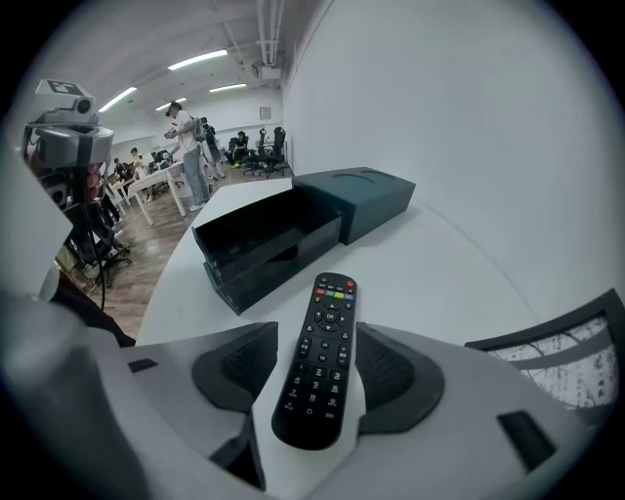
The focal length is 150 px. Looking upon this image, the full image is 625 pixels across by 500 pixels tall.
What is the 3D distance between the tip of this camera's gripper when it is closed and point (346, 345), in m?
0.040

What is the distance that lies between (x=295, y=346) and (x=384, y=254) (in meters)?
0.173

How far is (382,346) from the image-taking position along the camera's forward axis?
0.061m

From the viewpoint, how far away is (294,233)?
9.85 inches

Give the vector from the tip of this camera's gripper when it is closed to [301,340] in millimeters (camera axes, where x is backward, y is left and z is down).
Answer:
(-6, 2, 19)

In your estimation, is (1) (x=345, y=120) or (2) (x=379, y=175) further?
(1) (x=345, y=120)

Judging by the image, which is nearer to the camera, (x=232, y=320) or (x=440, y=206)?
(x=232, y=320)

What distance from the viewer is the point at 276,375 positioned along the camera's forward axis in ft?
0.329

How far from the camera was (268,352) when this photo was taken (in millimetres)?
83

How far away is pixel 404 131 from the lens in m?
0.363

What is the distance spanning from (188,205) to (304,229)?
2.986 metres

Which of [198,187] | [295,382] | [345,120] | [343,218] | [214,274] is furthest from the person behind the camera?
[198,187]

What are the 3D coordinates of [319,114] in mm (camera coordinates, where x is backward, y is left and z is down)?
(-1068, -65, -1269)

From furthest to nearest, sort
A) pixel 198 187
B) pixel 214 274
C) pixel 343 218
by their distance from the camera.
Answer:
pixel 198 187
pixel 343 218
pixel 214 274

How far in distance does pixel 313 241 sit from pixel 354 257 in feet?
0.234

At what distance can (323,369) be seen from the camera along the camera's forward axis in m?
0.094

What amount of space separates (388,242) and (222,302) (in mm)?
253

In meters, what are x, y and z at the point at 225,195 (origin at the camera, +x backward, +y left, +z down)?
(-0.375, 0.251, -0.165)

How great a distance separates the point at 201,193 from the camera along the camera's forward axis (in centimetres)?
198.4

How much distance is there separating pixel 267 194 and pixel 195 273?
270 millimetres

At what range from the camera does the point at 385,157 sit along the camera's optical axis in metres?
0.493

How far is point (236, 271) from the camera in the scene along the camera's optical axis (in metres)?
0.179

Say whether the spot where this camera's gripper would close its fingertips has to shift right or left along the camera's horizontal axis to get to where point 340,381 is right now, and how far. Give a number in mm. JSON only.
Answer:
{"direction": "right", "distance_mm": 27}

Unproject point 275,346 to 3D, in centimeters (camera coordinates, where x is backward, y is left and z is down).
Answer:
(-9.4, 2.6, 6.7)

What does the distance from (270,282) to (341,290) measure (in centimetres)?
7.5

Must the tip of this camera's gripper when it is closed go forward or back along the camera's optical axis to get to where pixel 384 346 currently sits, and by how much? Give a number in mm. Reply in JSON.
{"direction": "back", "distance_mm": 47}
